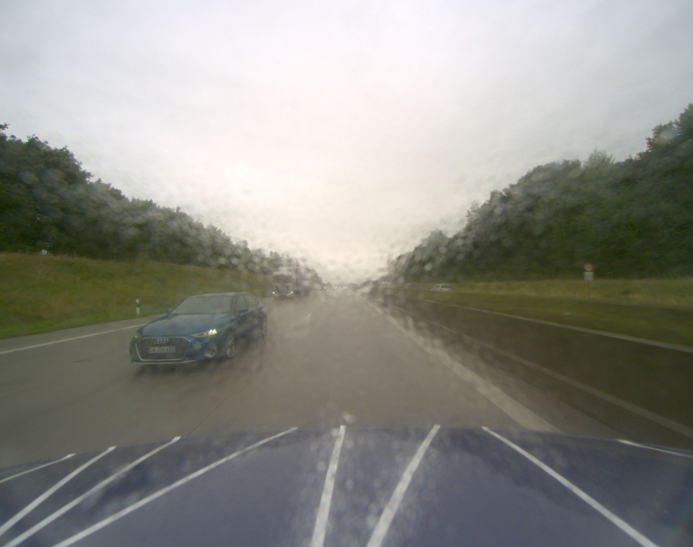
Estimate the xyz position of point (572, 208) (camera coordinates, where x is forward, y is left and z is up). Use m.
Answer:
(49.54, -39.55, 11.34)

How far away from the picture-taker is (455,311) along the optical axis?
7.12 metres

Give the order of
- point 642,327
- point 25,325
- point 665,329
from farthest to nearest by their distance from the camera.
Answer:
point 25,325
point 642,327
point 665,329

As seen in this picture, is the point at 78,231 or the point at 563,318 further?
the point at 78,231

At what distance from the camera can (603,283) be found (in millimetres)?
29866

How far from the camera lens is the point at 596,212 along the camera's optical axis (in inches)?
1757

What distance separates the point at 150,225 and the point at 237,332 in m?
61.2

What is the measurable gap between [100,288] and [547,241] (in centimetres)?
6824

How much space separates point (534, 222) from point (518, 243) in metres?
8.84

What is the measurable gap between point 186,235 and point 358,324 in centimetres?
6270

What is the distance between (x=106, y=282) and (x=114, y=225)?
20954 mm

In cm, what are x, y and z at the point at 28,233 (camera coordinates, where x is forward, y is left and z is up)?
(2955, 3419, 423)

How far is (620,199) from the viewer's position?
40378 mm

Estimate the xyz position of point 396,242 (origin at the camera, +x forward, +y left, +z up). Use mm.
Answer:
(26287, -4655, 2792)

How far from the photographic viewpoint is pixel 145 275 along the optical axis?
29568 mm

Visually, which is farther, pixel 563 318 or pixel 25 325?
pixel 25 325

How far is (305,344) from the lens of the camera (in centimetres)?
779

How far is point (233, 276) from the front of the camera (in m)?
54.8

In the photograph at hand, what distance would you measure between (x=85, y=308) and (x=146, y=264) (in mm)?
18595

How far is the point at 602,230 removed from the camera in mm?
44886

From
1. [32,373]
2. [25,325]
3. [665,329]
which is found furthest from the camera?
[25,325]

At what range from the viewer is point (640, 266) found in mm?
36216

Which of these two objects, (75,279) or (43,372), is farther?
(75,279)
